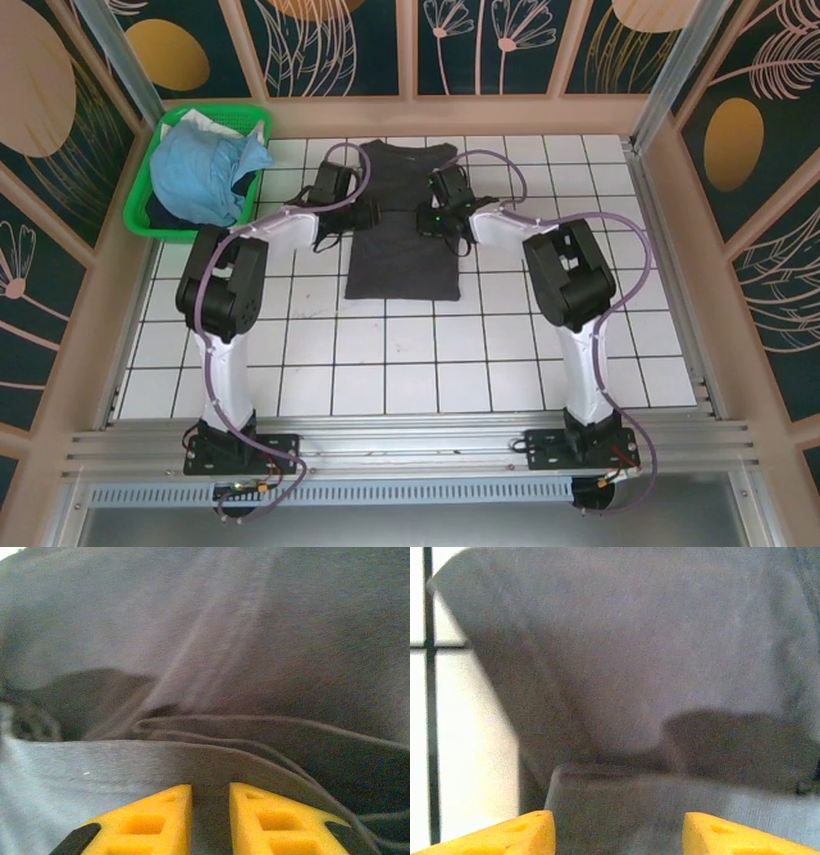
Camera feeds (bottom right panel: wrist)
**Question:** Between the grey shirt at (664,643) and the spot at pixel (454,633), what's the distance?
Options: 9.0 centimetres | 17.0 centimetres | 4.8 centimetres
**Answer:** 9.0 centimetres

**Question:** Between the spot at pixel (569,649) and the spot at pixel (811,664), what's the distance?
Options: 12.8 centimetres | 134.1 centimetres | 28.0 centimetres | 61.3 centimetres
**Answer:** 12.8 centimetres

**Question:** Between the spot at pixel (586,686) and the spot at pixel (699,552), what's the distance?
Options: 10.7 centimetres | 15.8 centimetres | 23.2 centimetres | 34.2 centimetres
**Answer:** 10.7 centimetres

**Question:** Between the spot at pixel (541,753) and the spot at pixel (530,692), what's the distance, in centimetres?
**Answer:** 2.3 centimetres

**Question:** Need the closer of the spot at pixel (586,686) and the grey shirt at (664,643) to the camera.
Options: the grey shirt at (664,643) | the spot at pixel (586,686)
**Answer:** the spot at pixel (586,686)

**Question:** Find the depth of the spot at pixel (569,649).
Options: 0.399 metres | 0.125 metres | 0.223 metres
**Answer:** 0.125 metres

